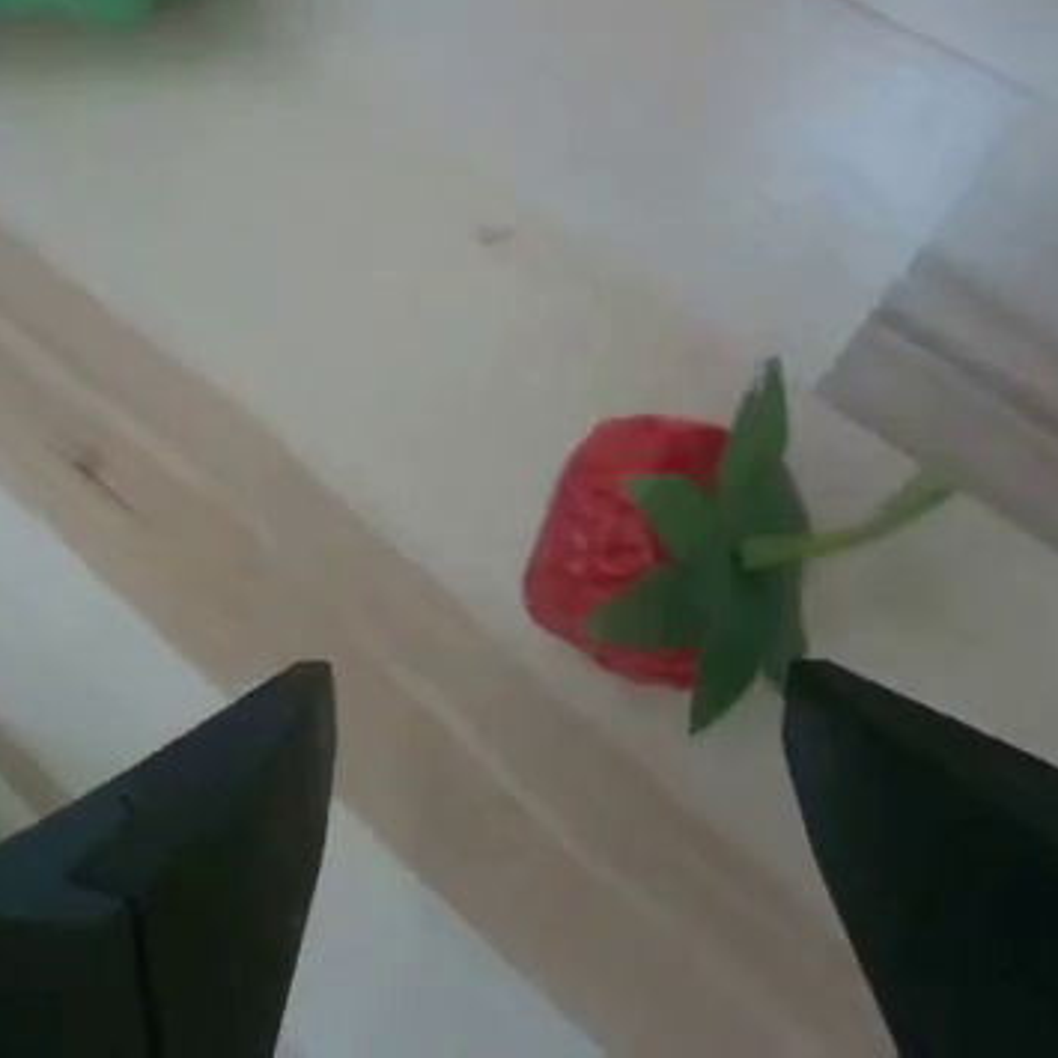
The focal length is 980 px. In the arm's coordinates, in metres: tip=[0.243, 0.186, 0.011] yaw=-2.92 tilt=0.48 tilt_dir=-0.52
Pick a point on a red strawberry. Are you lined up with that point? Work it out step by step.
Red strawberry: at (597, 546)
Spot straight below the gripper: (583, 681)
Gap right in the image ~ 0.003 m
Gap up in the image ~ 0.017 m
Image right, in the arm's axes = (cos(yaw), sin(yaw)) = (cos(-2.92), sin(-2.92)) = (-0.976, -0.220)
Image up, in the arm's axes = (-sin(yaw), cos(yaw)) = (0.220, -0.976)
Move = gap right * image right + gap up * image up = 0.003 * (-0.976, -0.220) + 0.017 * (0.220, -0.976) = (0.001, -0.017) m
Goal = tip + move = (0.243, 0.186) + (0.001, -0.017) = (0.244, 0.169) m
Distance to move = sqrt(0.001**2 + (-0.017)**2) = 0.017 m
Lined up (within 0.02 m)? 0.017 < 0.02, so yes
